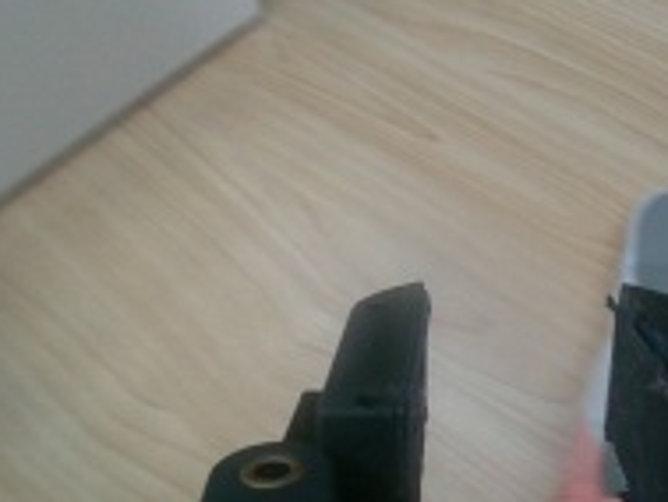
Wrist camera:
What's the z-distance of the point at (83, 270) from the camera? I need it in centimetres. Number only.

31.3

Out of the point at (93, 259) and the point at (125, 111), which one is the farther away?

point at (125, 111)

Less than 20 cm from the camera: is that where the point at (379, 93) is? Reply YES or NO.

NO

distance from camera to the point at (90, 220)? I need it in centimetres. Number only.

32.8

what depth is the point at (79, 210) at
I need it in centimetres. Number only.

33.3

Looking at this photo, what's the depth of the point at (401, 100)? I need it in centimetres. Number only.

34.4

